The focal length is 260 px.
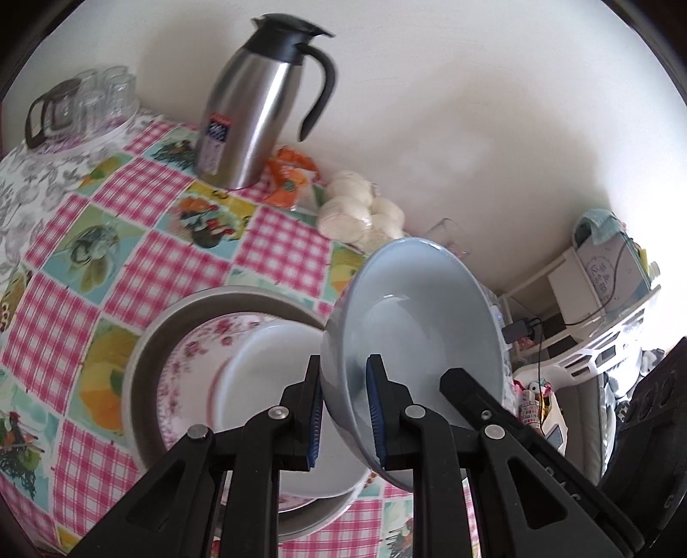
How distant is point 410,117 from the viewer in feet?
1.292

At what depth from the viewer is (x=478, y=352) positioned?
0.465 ft

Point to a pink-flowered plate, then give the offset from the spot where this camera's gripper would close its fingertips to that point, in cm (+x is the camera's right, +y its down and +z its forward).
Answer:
(189, 365), offset (-13.0, 2.5, 6.2)

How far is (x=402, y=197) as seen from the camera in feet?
1.768

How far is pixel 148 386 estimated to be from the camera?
0.498 ft

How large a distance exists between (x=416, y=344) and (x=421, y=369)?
1.6 centimetres

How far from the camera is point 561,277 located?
536mm

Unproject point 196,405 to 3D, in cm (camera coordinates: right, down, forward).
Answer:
(-12.5, 9.4, 18.7)

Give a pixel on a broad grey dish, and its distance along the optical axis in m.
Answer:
(146, 344), 0.164 m

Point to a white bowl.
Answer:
(266, 386)

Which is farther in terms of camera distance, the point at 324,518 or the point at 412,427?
the point at 324,518

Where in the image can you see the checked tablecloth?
(142, 275)

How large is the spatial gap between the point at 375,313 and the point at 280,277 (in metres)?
0.218

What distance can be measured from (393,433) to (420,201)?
55.6 centimetres

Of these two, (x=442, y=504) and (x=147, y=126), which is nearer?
(x=442, y=504)

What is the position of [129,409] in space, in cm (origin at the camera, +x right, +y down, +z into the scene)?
(-15.4, 8.3, 13.1)

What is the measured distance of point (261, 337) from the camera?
0.491 ft

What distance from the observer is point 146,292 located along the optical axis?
0.763ft

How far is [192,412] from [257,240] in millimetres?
239

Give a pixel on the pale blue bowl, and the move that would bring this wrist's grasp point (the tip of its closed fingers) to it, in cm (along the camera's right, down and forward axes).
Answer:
[417, 326], offset (4.5, -1.6, 2.4)

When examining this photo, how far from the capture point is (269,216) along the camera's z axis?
375 mm

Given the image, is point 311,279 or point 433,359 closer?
point 433,359
